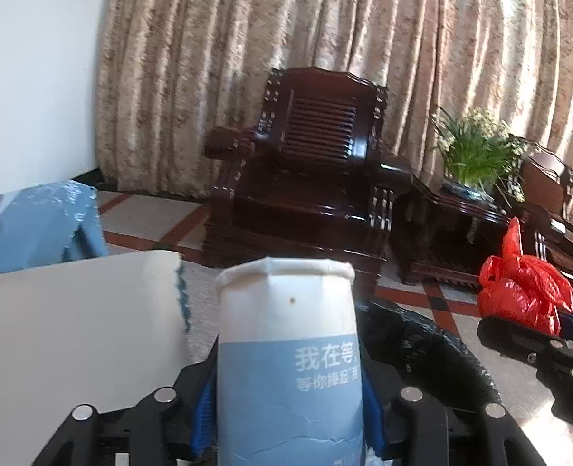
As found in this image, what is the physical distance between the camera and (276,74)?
5.008ft

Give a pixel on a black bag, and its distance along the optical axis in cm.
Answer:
[430,344], 32.8 cm

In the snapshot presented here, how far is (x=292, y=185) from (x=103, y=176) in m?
1.778

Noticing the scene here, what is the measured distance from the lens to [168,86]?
1.780 m

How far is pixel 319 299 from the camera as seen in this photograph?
0.255 ft

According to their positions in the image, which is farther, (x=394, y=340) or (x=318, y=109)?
(x=318, y=109)

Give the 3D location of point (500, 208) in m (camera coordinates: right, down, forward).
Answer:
(1.141, -0.164, 1.253)

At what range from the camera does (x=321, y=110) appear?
157.2 centimetres

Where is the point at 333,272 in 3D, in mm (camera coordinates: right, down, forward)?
(13, 11, 82)

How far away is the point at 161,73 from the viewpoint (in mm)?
1703

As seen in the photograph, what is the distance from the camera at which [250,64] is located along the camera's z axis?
65.27 inches

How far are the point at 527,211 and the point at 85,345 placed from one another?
187.0 cm

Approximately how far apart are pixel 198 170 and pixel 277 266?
6.726ft

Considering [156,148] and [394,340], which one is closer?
[394,340]

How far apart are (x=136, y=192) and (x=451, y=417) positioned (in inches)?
94.41

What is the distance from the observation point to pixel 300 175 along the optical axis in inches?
64.55

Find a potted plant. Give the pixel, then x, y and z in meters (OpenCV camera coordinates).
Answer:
(477, 153), at (0.907, -0.404, 1.144)

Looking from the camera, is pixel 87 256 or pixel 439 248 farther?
pixel 439 248

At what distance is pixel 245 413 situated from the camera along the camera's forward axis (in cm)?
6.8

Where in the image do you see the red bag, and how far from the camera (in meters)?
[525, 286], 0.122 meters

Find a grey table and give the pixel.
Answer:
[26,358]
